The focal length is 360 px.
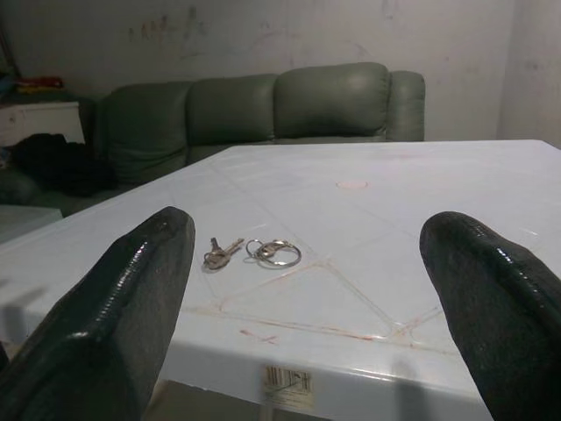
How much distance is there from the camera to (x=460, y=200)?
0.467 m

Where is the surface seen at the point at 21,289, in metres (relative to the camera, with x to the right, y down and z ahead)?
(-0.226, 0.073, 0.310)

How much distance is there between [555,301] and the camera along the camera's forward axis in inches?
2.39

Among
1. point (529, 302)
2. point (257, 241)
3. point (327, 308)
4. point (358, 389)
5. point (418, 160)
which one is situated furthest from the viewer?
point (418, 160)

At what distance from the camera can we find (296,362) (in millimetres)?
212

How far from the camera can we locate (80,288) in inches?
2.48

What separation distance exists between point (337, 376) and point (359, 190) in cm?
37.2

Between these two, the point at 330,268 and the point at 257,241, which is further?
the point at 257,241

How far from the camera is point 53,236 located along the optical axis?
17.11 inches

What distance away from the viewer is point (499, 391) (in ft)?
0.229

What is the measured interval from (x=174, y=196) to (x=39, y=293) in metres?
0.290

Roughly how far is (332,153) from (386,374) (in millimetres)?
667

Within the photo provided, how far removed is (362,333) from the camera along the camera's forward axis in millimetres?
232

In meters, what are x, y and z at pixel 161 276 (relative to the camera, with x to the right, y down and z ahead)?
(-0.025, 0.015, 0.075)

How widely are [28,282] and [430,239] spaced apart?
0.356m

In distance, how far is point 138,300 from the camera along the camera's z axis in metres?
0.064

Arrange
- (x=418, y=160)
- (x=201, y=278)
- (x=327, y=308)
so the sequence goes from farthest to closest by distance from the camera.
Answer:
(x=418, y=160), (x=201, y=278), (x=327, y=308)

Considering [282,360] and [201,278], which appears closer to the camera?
[282,360]

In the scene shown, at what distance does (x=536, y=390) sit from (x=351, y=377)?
15.3 cm

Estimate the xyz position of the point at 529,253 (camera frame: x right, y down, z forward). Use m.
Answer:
(0.052, 0.010, 0.073)

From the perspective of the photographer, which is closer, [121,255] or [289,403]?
[121,255]

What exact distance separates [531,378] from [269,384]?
18.0 cm

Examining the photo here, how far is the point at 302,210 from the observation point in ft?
1.536
